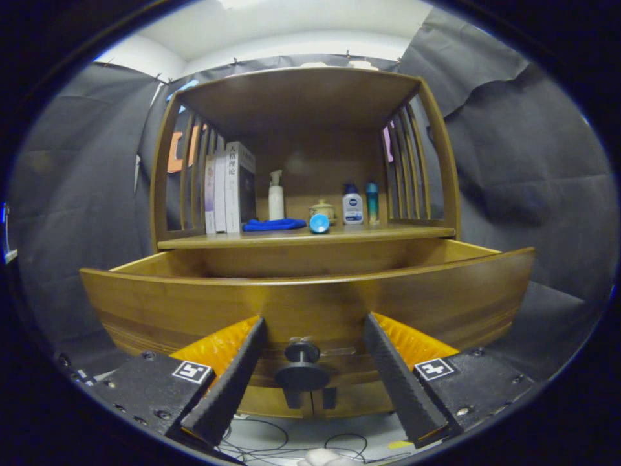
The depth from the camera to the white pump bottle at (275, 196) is 59.5 centimetres.
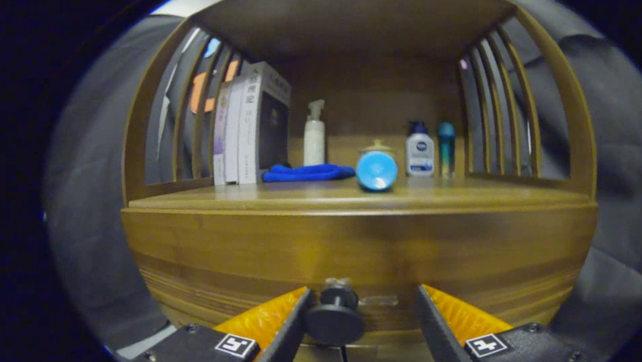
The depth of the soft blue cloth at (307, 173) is 35.5 centimetres.
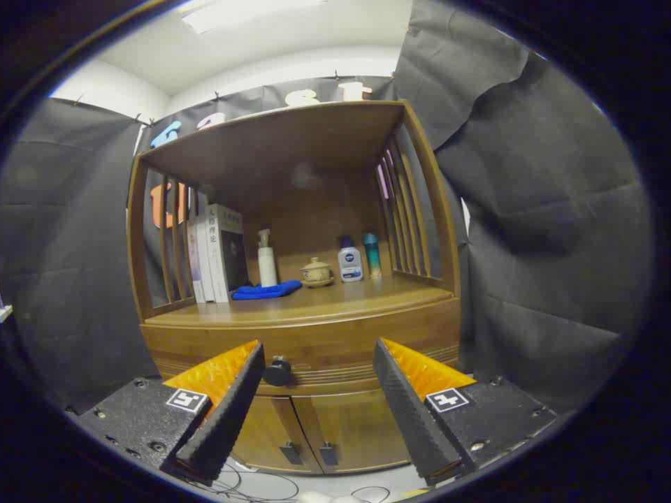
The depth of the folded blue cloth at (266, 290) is 49.2 centimetres.
